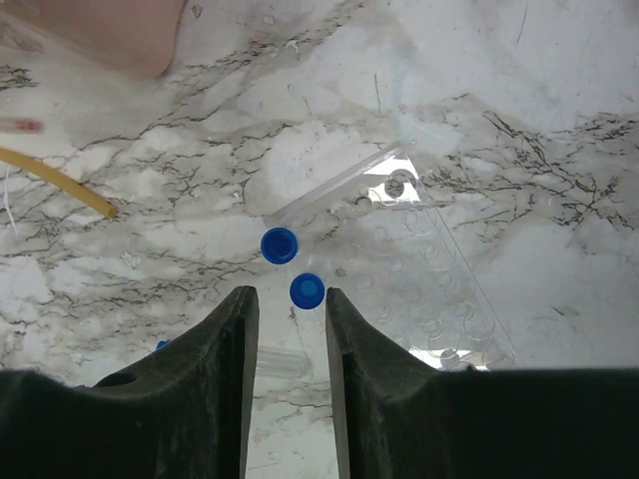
sideways alignment to the blue cap seen at (308, 284) (mm; count right as positive): 6
depth to the blue cap seen at (308, 284) (mm): 157
